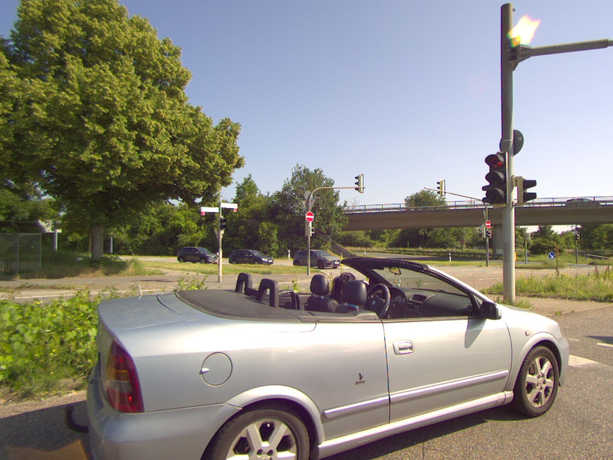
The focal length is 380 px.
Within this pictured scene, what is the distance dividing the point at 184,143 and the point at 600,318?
17.8 metres

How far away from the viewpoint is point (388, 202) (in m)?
54.1

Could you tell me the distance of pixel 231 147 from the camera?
21515mm

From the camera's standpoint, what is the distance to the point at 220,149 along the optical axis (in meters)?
22.6

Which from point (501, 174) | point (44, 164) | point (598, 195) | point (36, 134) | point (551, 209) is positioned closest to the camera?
point (501, 174)

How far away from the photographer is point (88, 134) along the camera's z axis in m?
17.0

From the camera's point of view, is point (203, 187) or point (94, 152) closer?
point (94, 152)

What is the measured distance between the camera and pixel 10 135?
20637 millimetres

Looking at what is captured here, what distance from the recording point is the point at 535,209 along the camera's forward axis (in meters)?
52.2

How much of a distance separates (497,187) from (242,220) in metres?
43.7

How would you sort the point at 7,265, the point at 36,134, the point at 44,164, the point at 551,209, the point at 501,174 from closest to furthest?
1. the point at 501,174
2. the point at 36,134
3. the point at 44,164
4. the point at 7,265
5. the point at 551,209

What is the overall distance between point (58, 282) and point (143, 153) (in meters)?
6.38

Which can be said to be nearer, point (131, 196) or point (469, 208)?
point (131, 196)

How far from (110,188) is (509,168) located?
1983 centimetres

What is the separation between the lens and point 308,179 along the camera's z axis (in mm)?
48157

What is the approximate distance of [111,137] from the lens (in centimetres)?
1651

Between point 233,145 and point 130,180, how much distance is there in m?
5.71

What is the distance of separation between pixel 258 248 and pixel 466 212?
3016cm

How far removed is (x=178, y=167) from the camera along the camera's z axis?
19.8m

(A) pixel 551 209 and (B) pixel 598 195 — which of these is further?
(A) pixel 551 209

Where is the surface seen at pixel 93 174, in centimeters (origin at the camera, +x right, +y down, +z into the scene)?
(-931, -233, 1721)

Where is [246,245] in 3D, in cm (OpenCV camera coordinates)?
(-773, 194, 5004)

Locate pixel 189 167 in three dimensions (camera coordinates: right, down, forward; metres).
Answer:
(-5.97, -3.07, 19.89)
